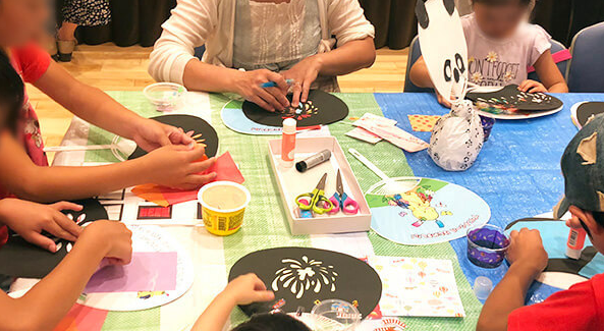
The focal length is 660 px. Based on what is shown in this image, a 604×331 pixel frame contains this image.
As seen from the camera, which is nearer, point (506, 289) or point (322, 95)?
point (506, 289)

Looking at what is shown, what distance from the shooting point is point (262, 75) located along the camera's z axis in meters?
1.95

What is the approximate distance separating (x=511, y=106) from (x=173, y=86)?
1036 mm

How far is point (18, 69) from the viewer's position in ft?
5.63

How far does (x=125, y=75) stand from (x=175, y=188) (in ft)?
8.07

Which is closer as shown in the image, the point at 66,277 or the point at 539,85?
the point at 66,277

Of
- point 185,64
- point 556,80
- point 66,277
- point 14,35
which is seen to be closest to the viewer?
point 66,277

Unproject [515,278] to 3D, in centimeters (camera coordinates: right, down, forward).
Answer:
(42, 22, 130)

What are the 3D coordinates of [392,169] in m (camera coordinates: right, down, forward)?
(0.23, 0.01, 1.72)

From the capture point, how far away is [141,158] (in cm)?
153

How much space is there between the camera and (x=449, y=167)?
5.68 feet

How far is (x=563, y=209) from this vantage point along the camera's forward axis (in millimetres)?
1325

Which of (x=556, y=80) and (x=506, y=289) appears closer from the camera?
(x=506, y=289)

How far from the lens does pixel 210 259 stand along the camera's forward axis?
1361mm

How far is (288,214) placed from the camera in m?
1.48

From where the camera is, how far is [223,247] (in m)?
1.40

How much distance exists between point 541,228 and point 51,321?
1.05 meters

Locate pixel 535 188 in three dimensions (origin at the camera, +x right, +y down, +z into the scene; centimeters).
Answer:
(59, 6, 169)

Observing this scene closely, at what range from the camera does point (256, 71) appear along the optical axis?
6.48ft

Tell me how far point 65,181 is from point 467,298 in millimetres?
896

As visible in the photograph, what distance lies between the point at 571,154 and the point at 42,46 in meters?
1.34

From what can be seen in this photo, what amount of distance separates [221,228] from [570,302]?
70cm

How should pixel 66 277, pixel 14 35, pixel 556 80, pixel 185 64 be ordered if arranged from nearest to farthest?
pixel 66 277, pixel 14 35, pixel 185 64, pixel 556 80
